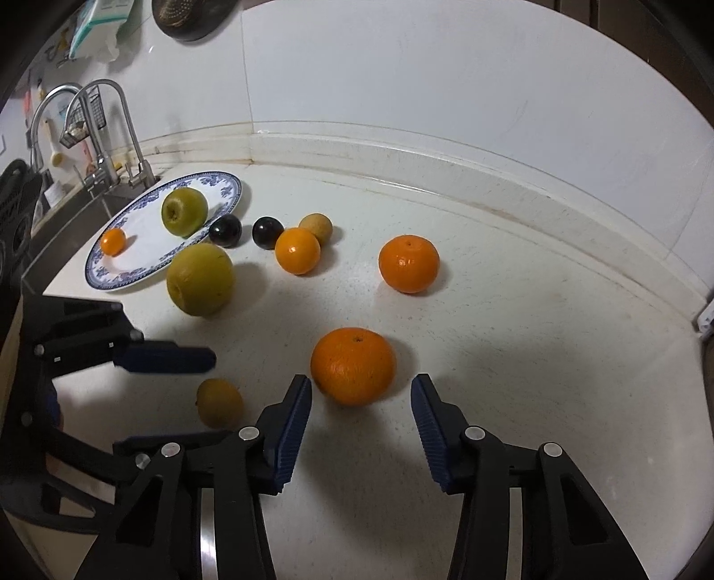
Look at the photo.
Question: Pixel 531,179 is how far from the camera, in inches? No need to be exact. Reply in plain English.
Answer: I'd say 9 in.

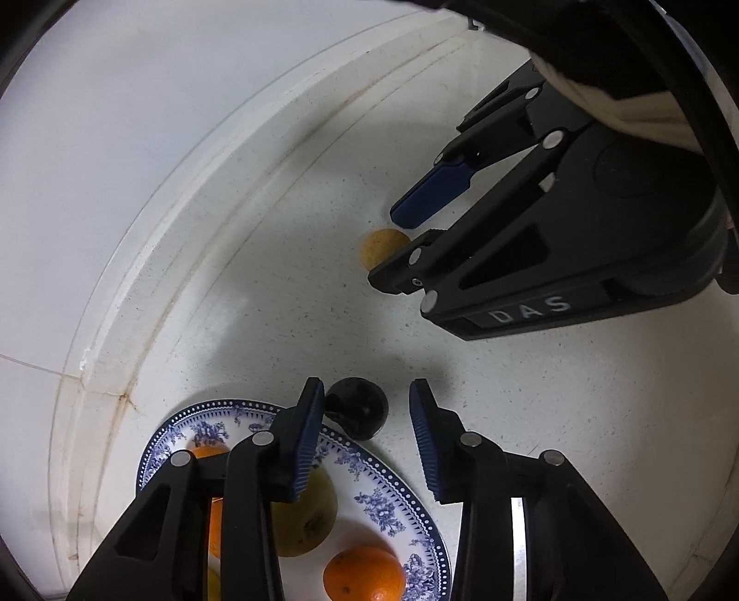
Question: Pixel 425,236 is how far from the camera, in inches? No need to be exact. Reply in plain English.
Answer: I'd say 4 in.

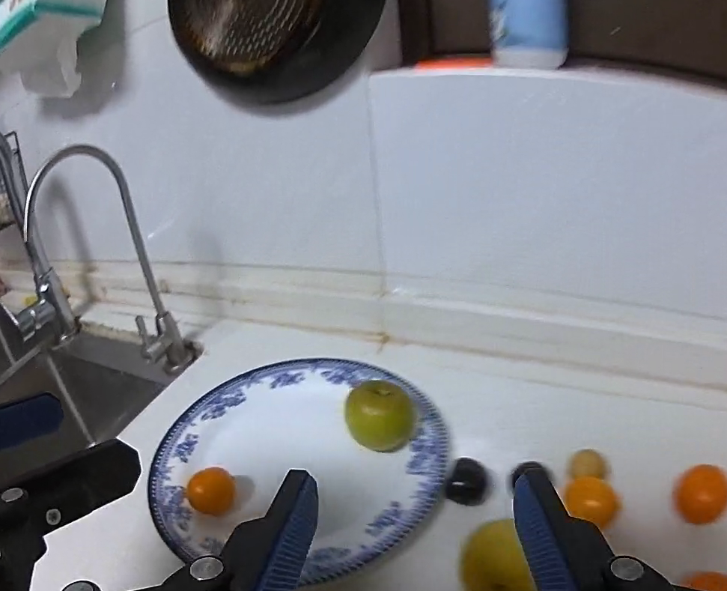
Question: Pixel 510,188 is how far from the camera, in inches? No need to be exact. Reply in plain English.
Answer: I'd say 14 in.

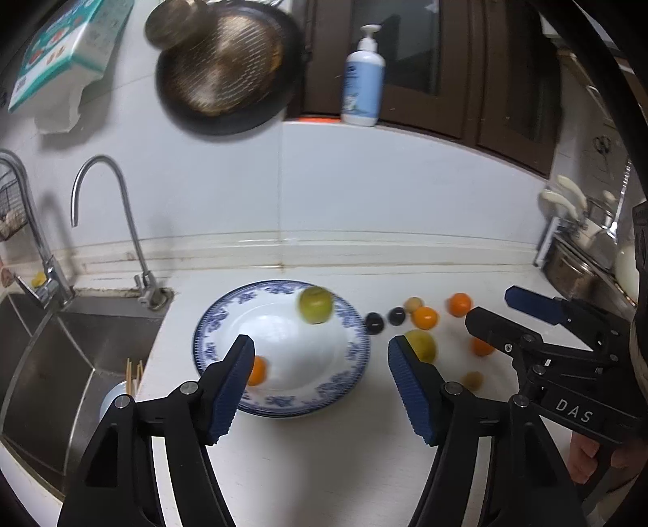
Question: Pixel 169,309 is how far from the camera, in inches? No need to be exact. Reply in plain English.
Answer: I'd say 13 in.

